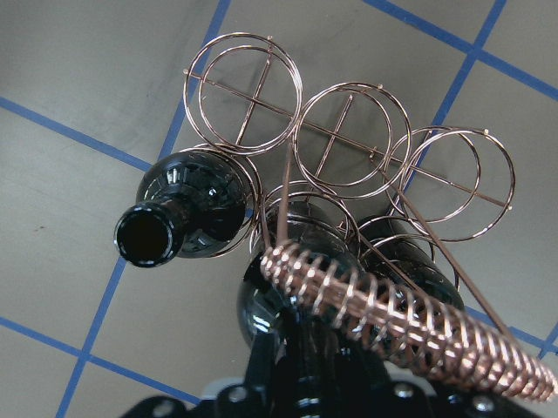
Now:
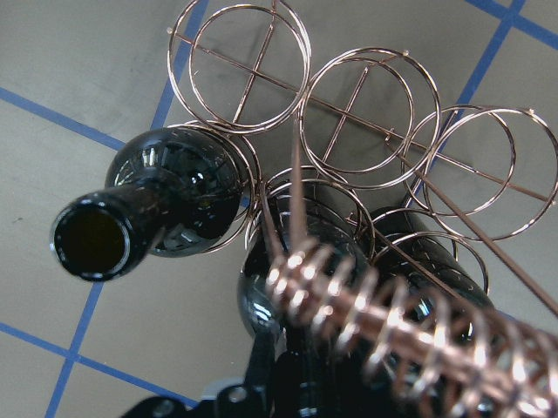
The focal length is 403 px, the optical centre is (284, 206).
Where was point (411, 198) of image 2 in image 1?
[393, 207]
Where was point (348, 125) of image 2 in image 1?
[336, 145]
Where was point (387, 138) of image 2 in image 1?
[371, 156]
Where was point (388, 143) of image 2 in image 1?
[372, 159]
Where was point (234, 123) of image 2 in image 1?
[237, 145]
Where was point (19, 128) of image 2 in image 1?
[45, 146]
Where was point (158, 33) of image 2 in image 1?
[172, 64]
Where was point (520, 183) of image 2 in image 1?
[486, 192]
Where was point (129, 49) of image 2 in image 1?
[146, 78]
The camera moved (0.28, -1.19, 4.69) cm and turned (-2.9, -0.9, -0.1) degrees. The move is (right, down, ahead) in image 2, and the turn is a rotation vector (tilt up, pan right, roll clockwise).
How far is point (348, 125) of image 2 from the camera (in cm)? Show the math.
In image 1: (336, 145)
Lens distortion: small
With the camera's turn undone = (336, 145) rotated by (2.9, 0.9, 0.1) degrees = (343, 124)
Disparity in x = 343 − 348 = -5 px, too small to triangulate
Depth ≈ 35.7 cm
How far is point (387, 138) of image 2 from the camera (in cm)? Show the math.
In image 1: (371, 156)
Lens distortion: small
With the camera's turn undone = (371, 156) rotated by (2.9, 0.9, 0.1) degrees = (378, 135)
Disparity in x = 378 − 387 = -9 px, too small to triangulate
Depth ≈ 35.6 cm
